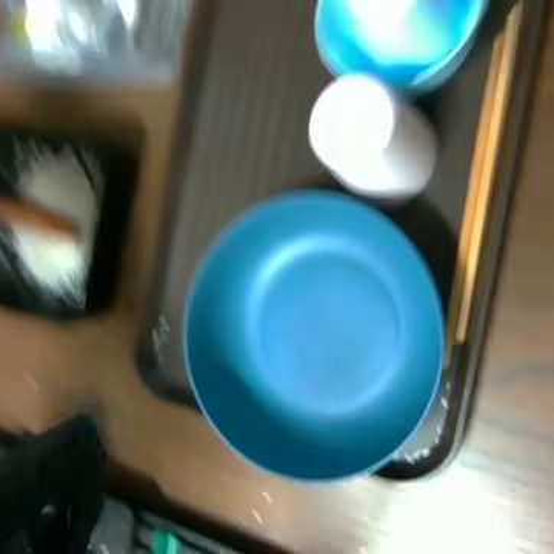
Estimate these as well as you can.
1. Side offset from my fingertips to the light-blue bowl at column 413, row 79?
Relative to the jaws, the side-to-side position of the light-blue bowl at column 413, row 79 is 49 mm right.
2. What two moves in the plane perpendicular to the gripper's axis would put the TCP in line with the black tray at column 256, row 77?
To line the gripper up with the black tray at column 256, row 77 in its own frame, it should move 75 mm left and 47 mm up.
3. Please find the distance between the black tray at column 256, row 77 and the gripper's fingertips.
The gap from the gripper tips to the black tray at column 256, row 77 is around 404 mm.
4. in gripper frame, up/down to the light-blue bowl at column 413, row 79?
In the end effector frame, the vertical misalignment between the approach axis and the light-blue bowl at column 413, row 79 is 51 mm up.
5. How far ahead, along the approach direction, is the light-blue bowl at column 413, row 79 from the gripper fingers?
The gripper's remaining advance to be level with the light-blue bowl at column 413, row 79 is 296 mm.
